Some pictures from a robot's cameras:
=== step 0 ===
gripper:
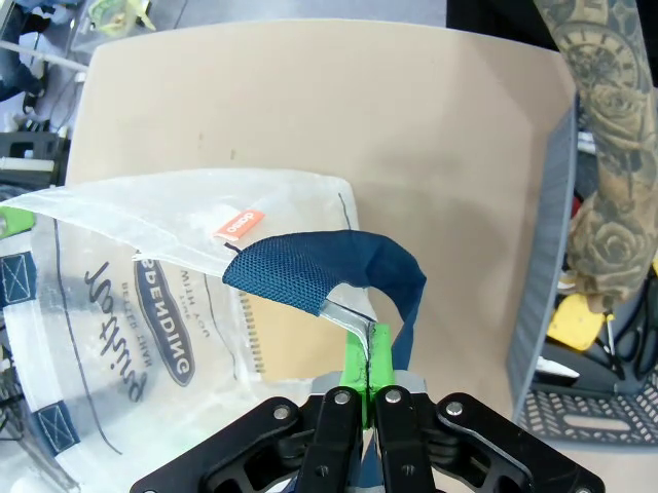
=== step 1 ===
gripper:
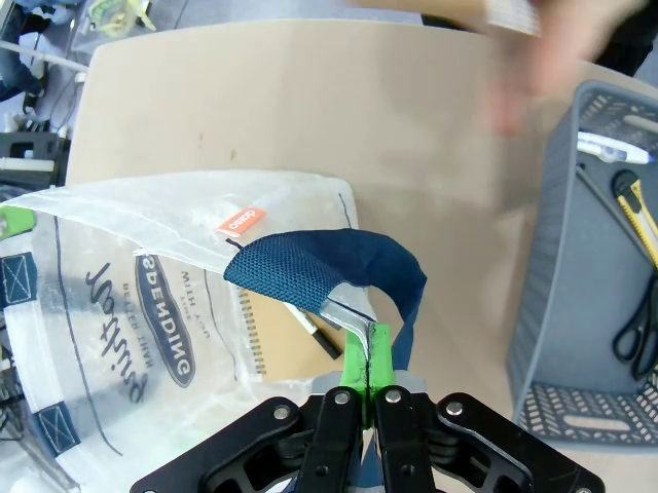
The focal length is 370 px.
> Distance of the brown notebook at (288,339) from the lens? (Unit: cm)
32.7 cm
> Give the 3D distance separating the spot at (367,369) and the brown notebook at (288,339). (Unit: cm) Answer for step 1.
21.7 cm
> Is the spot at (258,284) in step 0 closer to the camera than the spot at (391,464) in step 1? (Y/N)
N
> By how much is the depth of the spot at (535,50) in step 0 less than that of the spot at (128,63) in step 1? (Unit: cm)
14.6 cm
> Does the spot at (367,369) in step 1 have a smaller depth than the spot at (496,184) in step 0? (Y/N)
Y
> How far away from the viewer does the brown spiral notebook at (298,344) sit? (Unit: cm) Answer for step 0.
32.2 cm
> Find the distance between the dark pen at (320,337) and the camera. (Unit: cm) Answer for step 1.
31.4 cm
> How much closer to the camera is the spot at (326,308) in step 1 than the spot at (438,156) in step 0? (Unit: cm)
15.1 cm
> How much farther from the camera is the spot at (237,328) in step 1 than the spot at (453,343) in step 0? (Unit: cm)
4.6 cm
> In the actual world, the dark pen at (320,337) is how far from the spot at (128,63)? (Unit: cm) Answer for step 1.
41.2 cm
